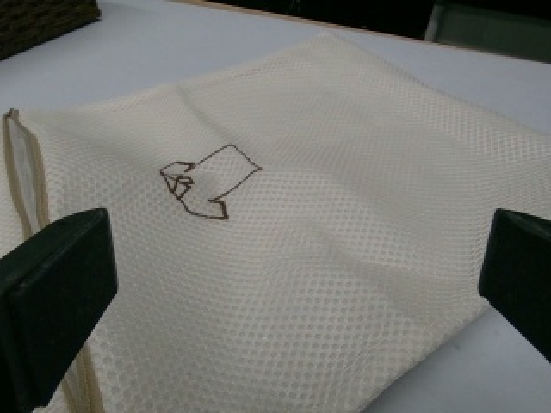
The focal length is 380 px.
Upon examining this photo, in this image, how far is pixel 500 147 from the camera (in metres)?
0.252

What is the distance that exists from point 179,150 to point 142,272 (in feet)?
0.352

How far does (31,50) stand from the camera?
38.5 cm

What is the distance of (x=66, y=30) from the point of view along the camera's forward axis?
0.417m

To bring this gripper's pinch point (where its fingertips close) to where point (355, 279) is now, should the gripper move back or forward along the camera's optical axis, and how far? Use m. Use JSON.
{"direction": "forward", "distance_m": 0.060}

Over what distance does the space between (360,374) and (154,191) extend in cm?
13.3

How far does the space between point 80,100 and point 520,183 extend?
333 millimetres

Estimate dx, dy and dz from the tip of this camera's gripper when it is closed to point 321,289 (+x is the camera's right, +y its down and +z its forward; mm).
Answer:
(16, 31, 58)

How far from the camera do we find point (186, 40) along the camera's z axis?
1.342 feet

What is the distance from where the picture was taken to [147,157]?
242 millimetres

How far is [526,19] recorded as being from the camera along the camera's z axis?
1295 mm

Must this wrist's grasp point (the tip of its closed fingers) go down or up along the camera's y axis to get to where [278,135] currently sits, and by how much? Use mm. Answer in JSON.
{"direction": "up", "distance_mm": 58}

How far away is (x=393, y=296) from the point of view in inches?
6.57

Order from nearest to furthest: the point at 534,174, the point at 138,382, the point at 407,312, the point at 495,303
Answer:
the point at 495,303 < the point at 138,382 < the point at 407,312 < the point at 534,174

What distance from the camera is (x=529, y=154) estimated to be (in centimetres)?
24.4

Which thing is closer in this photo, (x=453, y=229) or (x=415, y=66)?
(x=453, y=229)

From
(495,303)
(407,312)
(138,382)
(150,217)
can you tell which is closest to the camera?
(495,303)

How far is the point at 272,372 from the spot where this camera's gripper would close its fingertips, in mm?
69

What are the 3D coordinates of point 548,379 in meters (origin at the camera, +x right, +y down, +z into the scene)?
(0.111, 0.071, 0.156)

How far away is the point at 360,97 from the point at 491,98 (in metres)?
0.116

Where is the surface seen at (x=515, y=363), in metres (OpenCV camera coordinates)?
(0.101, 0.067, 0.160)

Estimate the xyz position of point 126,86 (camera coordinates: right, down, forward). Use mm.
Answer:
(-133, -107, 329)

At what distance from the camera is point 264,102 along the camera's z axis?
0.303 meters

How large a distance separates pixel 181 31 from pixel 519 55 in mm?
1395

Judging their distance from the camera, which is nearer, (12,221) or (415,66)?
(12,221)

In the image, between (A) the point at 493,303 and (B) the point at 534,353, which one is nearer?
(A) the point at 493,303
